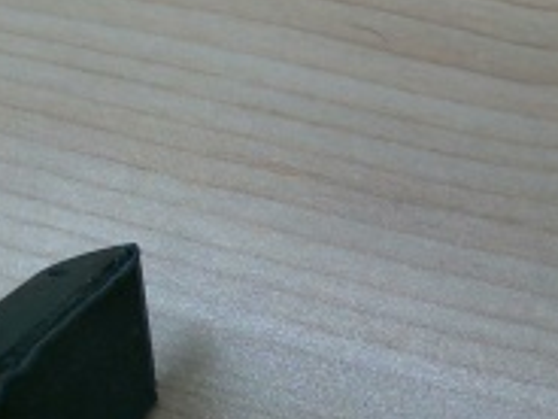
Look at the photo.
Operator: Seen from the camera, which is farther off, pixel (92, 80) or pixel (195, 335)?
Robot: Pixel (92, 80)
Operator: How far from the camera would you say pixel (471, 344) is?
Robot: About 0.095 meters
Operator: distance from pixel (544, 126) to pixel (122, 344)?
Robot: About 0.076 meters
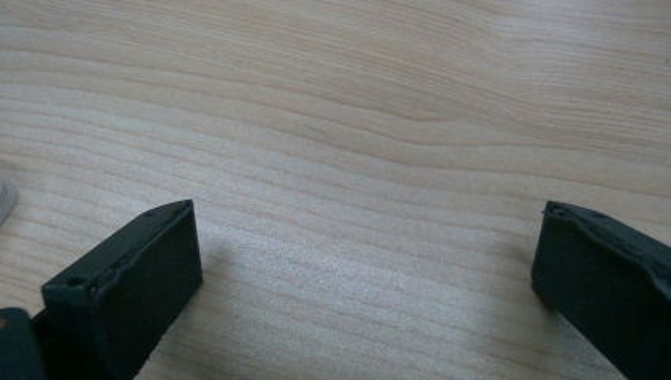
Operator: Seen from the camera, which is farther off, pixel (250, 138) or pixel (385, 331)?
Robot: Pixel (250, 138)
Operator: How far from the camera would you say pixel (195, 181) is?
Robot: About 0.109 meters
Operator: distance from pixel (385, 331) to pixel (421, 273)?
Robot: About 0.019 meters
